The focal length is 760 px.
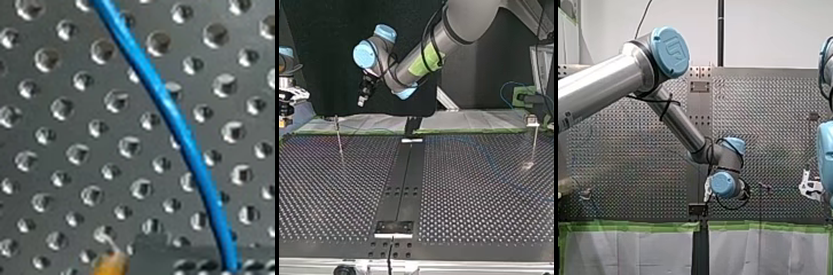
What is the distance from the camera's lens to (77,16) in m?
0.266

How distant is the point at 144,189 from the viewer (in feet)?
1.008

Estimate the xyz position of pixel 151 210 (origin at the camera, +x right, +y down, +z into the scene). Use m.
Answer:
(0.006, 0.029, 0.308)

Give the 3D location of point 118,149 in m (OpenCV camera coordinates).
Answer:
(-0.007, 0.004, 0.295)

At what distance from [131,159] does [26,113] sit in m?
0.042

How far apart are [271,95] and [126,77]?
0.172 ft

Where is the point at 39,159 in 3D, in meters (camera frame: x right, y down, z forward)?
(-0.037, 0.008, 0.301)

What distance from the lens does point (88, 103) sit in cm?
28.5

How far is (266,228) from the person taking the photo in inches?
12.07

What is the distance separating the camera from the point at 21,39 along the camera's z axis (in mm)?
275

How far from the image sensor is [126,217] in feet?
1.025

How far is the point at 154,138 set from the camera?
11.39 inches

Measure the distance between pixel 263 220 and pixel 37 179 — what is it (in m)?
0.091

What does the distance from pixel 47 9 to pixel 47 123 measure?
0.151 feet

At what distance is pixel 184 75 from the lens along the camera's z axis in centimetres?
27.2

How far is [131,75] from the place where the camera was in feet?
0.907
